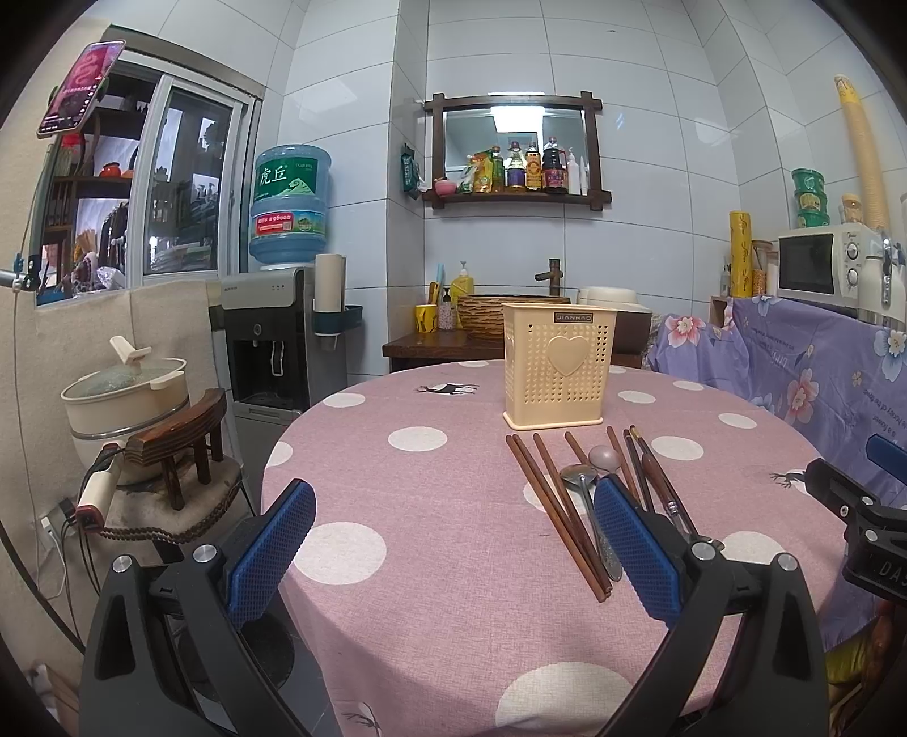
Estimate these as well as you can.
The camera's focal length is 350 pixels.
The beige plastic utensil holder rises 147 mm from the table.
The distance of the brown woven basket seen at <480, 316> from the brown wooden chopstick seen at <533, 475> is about 784 mm.
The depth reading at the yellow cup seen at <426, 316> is 1311 mm.
